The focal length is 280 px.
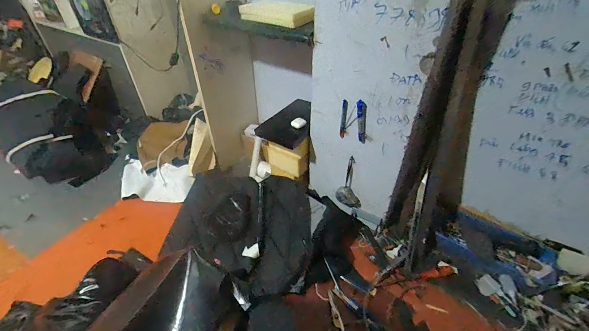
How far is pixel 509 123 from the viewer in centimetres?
97.9

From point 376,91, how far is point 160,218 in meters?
0.899

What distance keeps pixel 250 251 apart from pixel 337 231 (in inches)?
12.47

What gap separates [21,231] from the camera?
1.068 meters

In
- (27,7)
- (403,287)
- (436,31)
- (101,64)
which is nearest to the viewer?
(436,31)

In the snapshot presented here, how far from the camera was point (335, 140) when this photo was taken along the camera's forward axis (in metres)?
0.942

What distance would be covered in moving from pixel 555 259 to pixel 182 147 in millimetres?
1489

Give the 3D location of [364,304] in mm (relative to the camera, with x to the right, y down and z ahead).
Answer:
(210, 420, 849)

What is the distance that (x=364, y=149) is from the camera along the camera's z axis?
899mm

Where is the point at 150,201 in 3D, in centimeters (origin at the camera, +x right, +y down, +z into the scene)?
(-60.0, 15.0, 117.6)

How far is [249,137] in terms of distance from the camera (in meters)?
1.329

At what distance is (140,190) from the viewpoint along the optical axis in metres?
1.232

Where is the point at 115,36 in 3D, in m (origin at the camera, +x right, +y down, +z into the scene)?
(-0.803, -0.582, 1.266)

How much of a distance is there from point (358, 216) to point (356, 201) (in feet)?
0.221

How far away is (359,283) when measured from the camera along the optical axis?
905 millimetres

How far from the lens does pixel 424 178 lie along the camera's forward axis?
36.62 inches

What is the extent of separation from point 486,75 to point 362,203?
0.563 metres

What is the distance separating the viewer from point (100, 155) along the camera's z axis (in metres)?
1.342

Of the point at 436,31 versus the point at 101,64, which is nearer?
the point at 436,31

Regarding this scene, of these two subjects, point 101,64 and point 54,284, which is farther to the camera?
point 101,64

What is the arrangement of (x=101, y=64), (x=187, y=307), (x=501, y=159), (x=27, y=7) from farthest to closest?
(x=27, y=7) > (x=101, y=64) > (x=501, y=159) > (x=187, y=307)

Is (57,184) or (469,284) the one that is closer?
(469,284)

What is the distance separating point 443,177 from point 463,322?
46.1 centimetres
